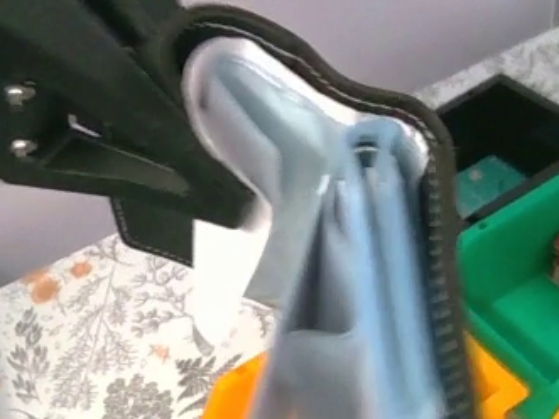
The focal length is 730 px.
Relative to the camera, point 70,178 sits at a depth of 20.0cm.
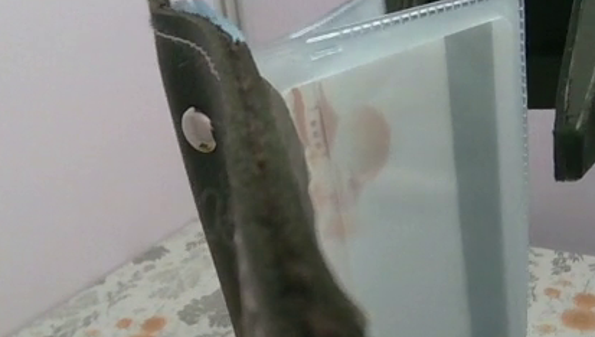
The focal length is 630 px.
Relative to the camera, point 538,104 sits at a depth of 20.8cm.
